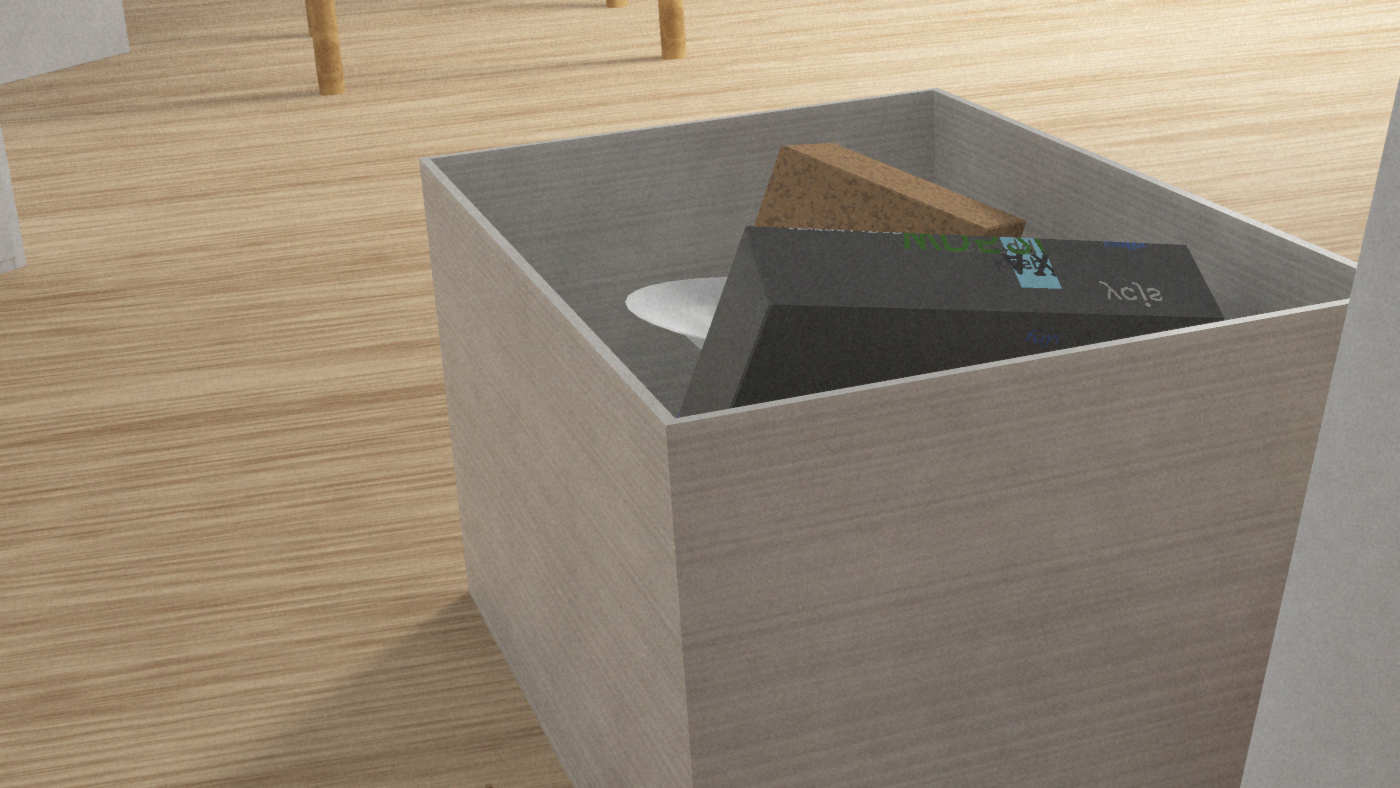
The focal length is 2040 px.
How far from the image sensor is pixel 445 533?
108.1 centimetres

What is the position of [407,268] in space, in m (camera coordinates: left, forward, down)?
(0.223, 1.558, -0.096)

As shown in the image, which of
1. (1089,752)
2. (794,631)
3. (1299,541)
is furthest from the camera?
(1089,752)

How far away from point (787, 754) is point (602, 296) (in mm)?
381

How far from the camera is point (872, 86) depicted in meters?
2.071

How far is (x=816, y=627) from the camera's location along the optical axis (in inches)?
24.94

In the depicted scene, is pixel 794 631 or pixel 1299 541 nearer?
pixel 1299 541

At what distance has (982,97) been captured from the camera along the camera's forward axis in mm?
1990

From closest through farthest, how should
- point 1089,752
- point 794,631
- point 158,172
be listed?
point 794,631, point 1089,752, point 158,172

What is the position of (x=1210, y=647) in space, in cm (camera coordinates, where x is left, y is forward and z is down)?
(-17.1, 68.5, 8.5)

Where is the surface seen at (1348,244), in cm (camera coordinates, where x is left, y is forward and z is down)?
(-46.4, 146.0, -10.7)

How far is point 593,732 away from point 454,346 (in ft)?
0.749

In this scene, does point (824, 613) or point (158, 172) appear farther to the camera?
point (158, 172)

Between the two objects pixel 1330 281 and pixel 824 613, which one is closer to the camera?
pixel 824 613

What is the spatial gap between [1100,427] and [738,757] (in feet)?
0.506

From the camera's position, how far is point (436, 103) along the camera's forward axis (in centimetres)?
213.2

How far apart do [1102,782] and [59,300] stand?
3.510 ft

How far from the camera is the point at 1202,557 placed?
672 mm

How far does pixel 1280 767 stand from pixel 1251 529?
305 millimetres

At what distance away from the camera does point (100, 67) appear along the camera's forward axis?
8.070 feet

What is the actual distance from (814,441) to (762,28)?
1861 mm

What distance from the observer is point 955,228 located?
84.3 cm

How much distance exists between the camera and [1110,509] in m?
0.655
